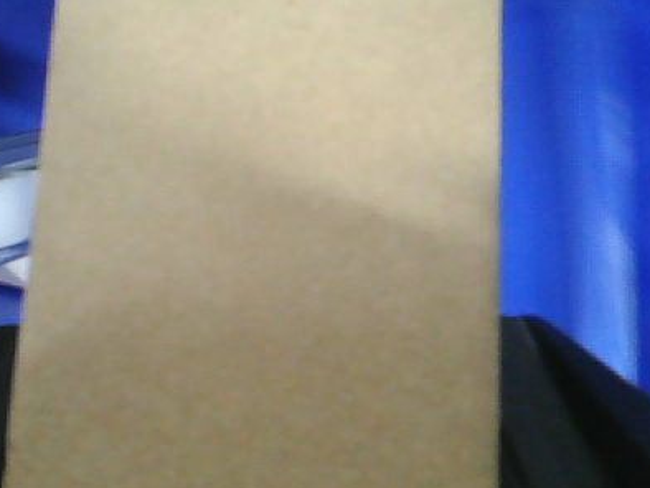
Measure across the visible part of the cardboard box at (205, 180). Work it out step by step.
True span: about 4.7 cm
Edge pixels: (41, 179), (498, 183)
Apparent span = sqrt((498 - 41)^2 + (183 - 179)^2) = 457 px
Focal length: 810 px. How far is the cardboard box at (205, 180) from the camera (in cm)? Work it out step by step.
Distance from the camera = focal length * true span / apparent span = 810 * 4.7 / 457 = 8.3 cm
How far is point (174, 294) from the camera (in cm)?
8.2
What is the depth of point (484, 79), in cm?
8.8
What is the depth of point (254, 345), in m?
0.08
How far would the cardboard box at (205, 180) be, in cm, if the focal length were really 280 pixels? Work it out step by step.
Distance from the camera = focal length * true span / apparent span = 280 * 4.7 / 457 = 2.9 cm
